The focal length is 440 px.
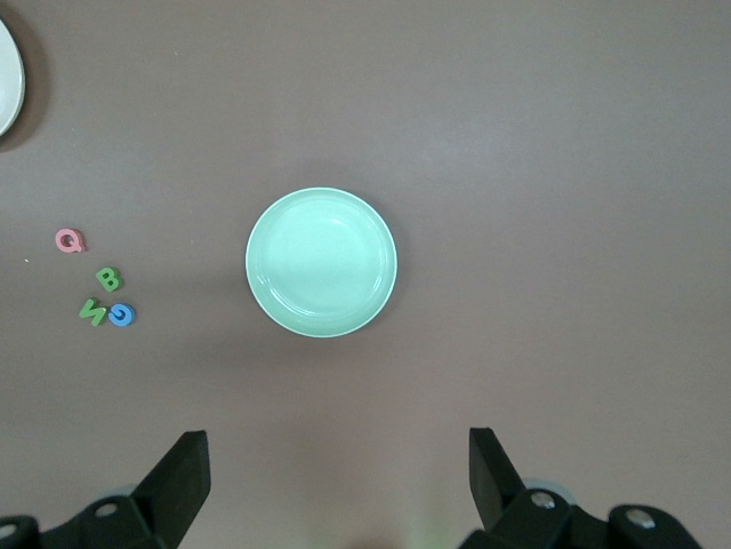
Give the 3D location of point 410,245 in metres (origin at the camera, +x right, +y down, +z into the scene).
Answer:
(0.057, -0.042, 0.596)

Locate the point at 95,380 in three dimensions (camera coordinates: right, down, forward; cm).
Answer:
(-39.9, 15.2, 64.1)

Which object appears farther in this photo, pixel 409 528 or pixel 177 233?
pixel 409 528

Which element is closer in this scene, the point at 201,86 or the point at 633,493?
the point at 201,86

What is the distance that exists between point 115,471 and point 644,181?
86.0cm

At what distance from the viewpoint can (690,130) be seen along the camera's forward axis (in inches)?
22.14

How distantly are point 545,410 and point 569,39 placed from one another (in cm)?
49.5

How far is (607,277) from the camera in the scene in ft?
1.956

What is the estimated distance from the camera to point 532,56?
1.814ft

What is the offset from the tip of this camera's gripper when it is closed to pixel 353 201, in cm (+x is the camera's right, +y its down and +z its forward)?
(-0.8, -15.6, 41.1)

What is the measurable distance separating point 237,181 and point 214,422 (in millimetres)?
350

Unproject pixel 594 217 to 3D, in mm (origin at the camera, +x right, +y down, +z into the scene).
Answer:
(301, -78, 584)

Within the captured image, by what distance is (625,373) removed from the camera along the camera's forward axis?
2.028 ft

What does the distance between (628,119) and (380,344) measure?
43.8cm

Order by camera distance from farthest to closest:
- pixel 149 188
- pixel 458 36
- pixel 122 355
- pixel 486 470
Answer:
pixel 122 355
pixel 149 188
pixel 458 36
pixel 486 470

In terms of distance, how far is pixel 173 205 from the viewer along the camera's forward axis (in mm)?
595

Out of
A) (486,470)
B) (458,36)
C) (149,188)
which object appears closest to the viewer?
(486,470)

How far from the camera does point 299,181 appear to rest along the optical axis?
0.586 metres

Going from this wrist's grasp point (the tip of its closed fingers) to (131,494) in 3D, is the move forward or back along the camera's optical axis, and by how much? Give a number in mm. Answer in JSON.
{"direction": "back", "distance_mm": 49}

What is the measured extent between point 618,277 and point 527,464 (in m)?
0.299

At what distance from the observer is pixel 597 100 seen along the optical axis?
559 millimetres

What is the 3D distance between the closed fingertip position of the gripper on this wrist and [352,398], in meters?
0.485

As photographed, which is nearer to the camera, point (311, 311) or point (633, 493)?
point (311, 311)

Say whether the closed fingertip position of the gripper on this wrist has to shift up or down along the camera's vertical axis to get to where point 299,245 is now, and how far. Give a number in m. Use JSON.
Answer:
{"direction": "up", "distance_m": 0.101}

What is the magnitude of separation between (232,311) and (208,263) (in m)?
0.074

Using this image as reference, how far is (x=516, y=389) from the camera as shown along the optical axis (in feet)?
2.054

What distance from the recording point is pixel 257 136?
0.578 meters
